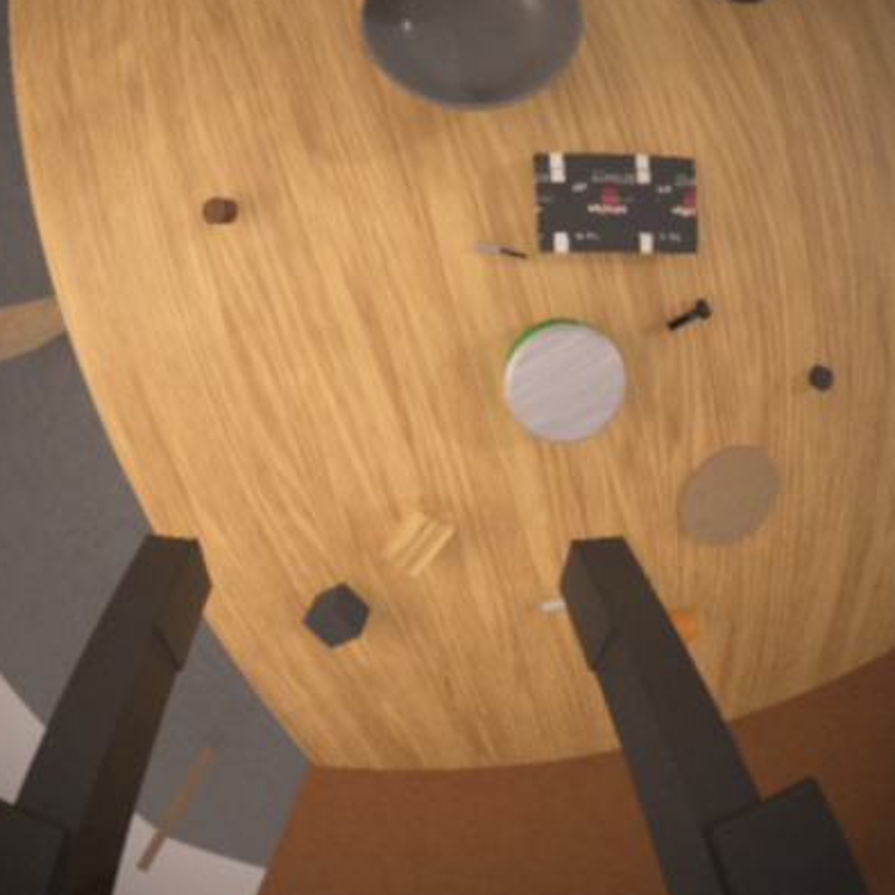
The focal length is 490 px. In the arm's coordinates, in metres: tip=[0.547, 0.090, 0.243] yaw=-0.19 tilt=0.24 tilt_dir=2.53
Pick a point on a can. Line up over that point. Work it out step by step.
Can: pixel (563, 381)
Where the gripper would land: (462, 341)
Error right in the picture ≈ 0.071 m
Error up in the picture ≈ -0.015 m
Picture right, in the arm's axes = (cos(yaw), sin(yaw)) = (cos(-0.19), sin(-0.19)) = (0.982, -0.189)
Picture up, in the arm's axes = (-sin(yaw), cos(yaw)) = (0.189, 0.982)
Move = error right * picture right + error up * picture up = 0.071 * (0.982, -0.189) + (-0.015) * (0.189, 0.982) = (0.067, -0.028) m
Goal = tip + move = (0.547, 0.090) + (0.067, -0.028) = (0.614, 0.062) m
Length of the move = sqrt(0.067^2 + (-0.028)^2) = 0.073 m
Lined up already (within 0.02 m)? 0.073 >= 0.02, so no
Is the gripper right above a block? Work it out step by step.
Block: pixel (418, 535)
Where the gripper would land: (462, 341)
Error right in the picture ≈ -0.024 m
Error up in the picture ≈ -0.154 m
Picture right, in the arm's axes = (cos(yaw), sin(yaw)) = (cos(-0.19), sin(-0.19)) = (0.982, -0.189)
Picture up, in the arm's axes = (-sin(yaw), cos(yaw)) = (0.189, 0.982)
Move = error right * picture right + error up * picture up = -0.024 * (0.982, -0.189) + (-0.154) * (0.189, 0.982) = (-0.053, -0.147) m
Goal = tip + move = (0.547, 0.090) + (-0.053, -0.147) = (0.494, -0.057) m
Length of the move = sqrt((-0.053)^2 + (-0.147)^2) = 0.156 m
Lined up (within 0.02 m)? 0.156 >= 0.02, so no
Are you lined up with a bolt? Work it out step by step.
Bolt: pixel (499, 250)
Where the gripper would land: (462, 341)
Error right in the picture ≈ 0.024 m
Error up in the picture ≈ 0.068 m
Picture right, in the arm's axes = (cos(yaw), sin(yaw)) = (cos(-0.19), sin(-0.19)) = (0.982, -0.189)
Picture up, in the arm's axes = (-sin(yaw), cos(yaw)) = (0.189, 0.982)
Move = error right * picture right + error up * picture up = 0.024 * (0.982, -0.189) + 0.068 * (0.189, 0.982) = (0.036, 0.062) m
Goal = tip + move = (0.547, 0.090) + (0.036, 0.062) = (0.583, 0.152) m
Length of the move = sqrt(0.036^2 + 0.062^2) = 0.072 m
Lined up (within 0.02 m)? 0.072 >= 0.02, so no
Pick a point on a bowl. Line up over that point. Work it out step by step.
Bowl: pixel (472, 19)
Where the gripper would land: (462, 341)
Error right in the picture ≈ 0.003 m
Error up in the picture ≈ 0.241 m
Picture right, in the arm's axes = (cos(yaw), sin(yaw)) = (cos(-0.19), sin(-0.19)) = (0.982, -0.189)
Picture up, in the arm's axes = (-sin(yaw), cos(yaw)) = (0.189, 0.982)
Move = error right * picture right + error up * picture up = 0.003 * (0.982, -0.189) + 0.241 * (0.189, 0.982) = (0.048, 0.236) m
Goal = tip + move = (0.547, 0.090) + (0.048, 0.236) = (0.595, 0.326) m
Length of the move = sqrt(0.048^2 + 0.236^2) = 0.241 m
Lined up already (within 0.02 m)? 0.241 >= 0.02, so no
